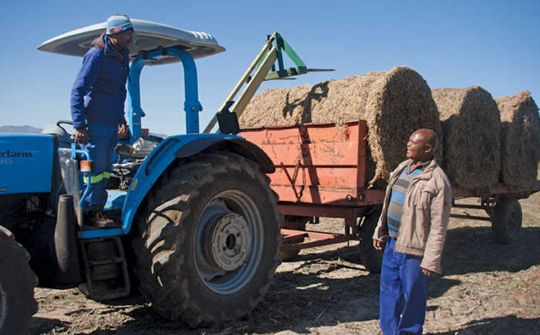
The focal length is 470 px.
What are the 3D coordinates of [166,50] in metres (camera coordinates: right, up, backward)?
(-1.03, 1.17, -4.65)

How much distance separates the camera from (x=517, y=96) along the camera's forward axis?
347 inches

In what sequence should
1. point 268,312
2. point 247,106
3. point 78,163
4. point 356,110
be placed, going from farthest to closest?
point 247,106
point 356,110
point 268,312
point 78,163

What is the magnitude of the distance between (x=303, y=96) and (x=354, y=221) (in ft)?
6.56

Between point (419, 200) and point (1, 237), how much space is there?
2.83 metres

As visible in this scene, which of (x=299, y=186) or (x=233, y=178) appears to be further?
(x=299, y=186)

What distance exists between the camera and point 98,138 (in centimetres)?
369

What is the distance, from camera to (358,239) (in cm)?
609

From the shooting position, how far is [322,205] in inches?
240

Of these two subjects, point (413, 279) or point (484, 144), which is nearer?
point (413, 279)

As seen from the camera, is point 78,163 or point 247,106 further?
point 247,106

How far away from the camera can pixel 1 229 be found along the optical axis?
9.34ft

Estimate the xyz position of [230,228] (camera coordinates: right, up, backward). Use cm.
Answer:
(-34, -52, -398)

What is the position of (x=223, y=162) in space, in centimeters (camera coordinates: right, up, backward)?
(-39, 4, -393)

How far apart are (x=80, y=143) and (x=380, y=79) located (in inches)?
152

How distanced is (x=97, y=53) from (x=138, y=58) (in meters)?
1.28

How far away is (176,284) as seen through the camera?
11.2ft

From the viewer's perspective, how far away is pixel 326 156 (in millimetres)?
5892

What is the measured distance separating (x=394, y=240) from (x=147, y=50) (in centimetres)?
309

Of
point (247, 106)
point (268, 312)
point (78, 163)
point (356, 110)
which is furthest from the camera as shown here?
point (247, 106)

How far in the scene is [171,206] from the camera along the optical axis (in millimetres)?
3512

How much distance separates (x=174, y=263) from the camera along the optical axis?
3.42 meters

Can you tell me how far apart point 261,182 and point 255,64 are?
117 inches
